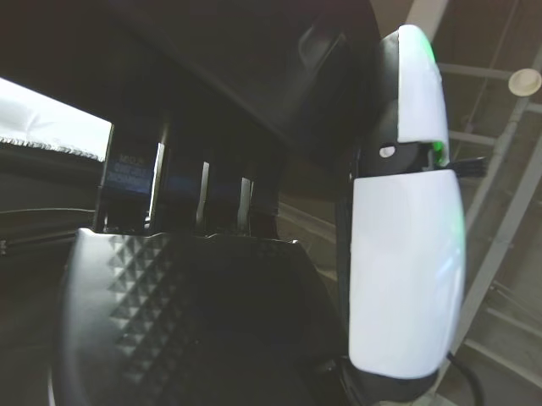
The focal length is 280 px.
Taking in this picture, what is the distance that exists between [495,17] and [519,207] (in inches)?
55.89

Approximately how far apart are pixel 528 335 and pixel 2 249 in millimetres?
2953

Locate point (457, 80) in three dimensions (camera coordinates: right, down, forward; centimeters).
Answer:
(125.2, -100.3, 193.9)

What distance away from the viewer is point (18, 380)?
0.361m

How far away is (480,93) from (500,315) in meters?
1.728

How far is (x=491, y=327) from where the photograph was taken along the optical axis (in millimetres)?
2172

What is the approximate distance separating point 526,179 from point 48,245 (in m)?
2.620

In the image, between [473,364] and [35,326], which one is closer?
[35,326]

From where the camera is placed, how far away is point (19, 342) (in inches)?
15.48

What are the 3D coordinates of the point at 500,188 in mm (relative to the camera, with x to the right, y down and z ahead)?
(1650, -261, 2059)

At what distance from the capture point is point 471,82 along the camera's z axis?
201.0cm

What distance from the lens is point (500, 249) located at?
2018 mm

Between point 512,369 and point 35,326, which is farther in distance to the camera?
point 512,369

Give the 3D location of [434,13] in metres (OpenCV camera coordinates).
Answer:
(0.993, -1.349, 1.758)

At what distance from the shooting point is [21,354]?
15.13 inches

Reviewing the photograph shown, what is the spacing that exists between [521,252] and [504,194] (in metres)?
0.457

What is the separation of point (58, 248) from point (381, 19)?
7.751ft

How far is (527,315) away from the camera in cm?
207.6

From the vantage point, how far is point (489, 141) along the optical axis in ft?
5.962

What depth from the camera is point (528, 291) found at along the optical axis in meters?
2.054
